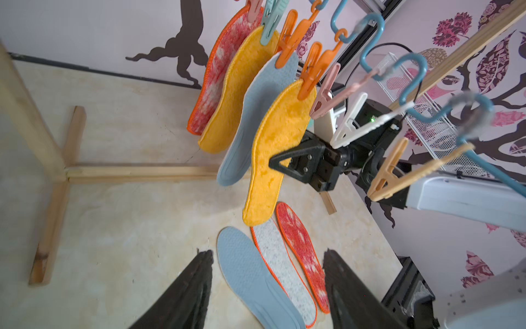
What is the Euclidean distance from the gripper fingertips to the red mottled insole seen at (294, 233), in m? Leave out the unit.
0.404

Does the end effector have to travel left to line up with the yellow insole seen at (253, 55)?
yep

How much more forward travel do the fingers need to be level with the pink clothespin seen at (324, 103), in m? Leave out the unit.
0.173

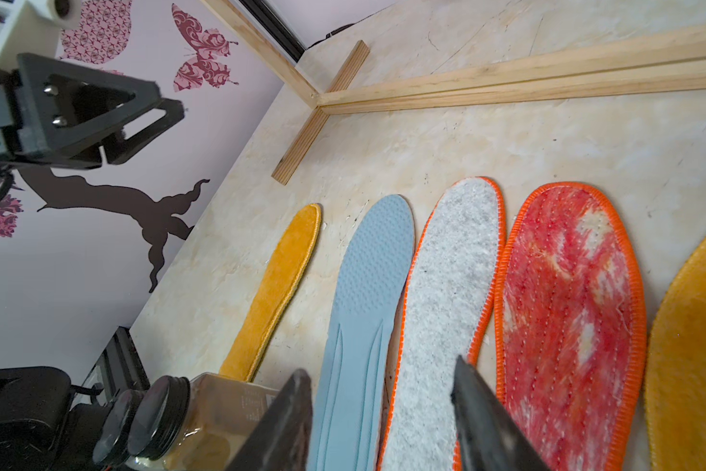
What is the Euclidean distance from the gripper fingertips to the red mottled insole seen at (570, 310), in m? Leave out the unit.
0.137

